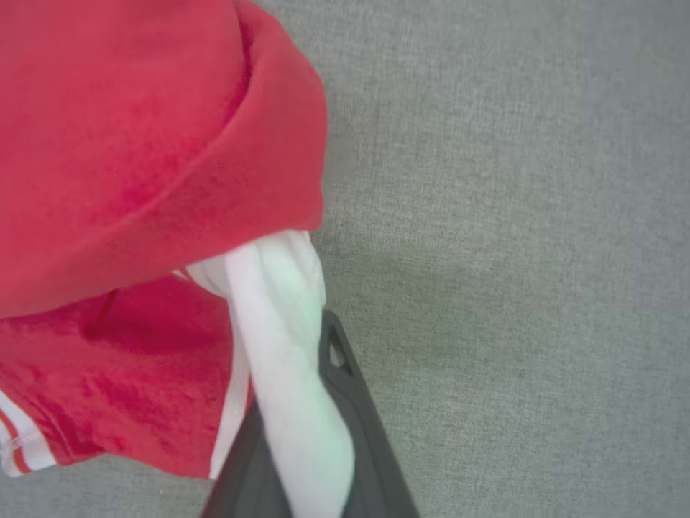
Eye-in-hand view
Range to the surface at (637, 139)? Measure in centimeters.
19.7 centimeters
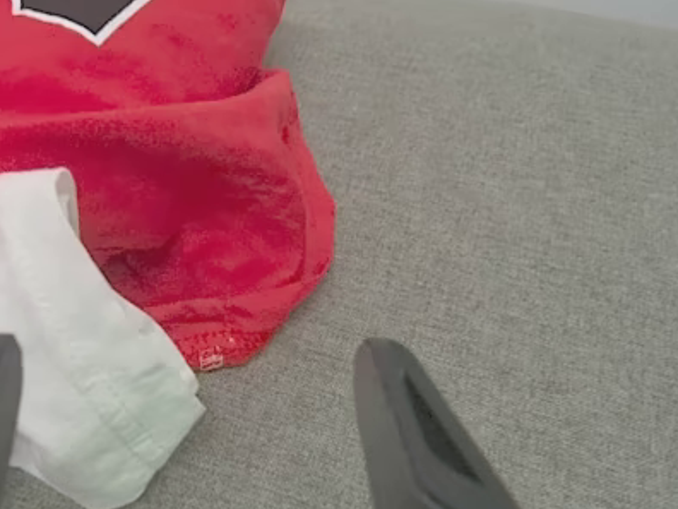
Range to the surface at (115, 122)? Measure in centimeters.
19.0 centimeters
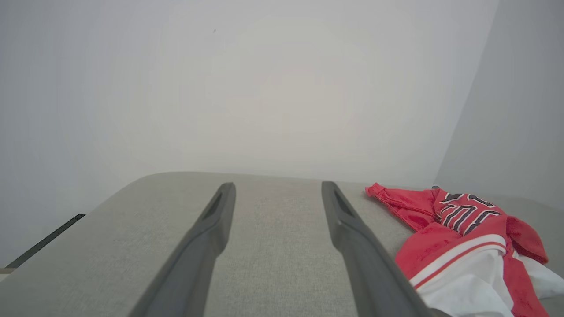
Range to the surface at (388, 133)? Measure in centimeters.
70.6 centimeters
